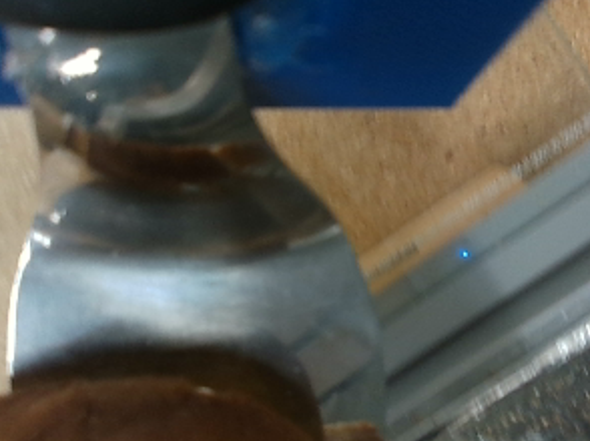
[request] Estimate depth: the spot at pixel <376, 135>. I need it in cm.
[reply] Roughly 22.6 cm from the viewpoint.
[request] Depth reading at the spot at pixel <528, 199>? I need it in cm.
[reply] Roughly 16.7 cm.
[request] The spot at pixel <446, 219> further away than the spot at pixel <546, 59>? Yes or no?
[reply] no
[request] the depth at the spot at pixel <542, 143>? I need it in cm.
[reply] Its depth is about 23.1 cm.
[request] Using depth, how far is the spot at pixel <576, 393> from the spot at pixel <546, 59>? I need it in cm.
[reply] approx 11.7 cm
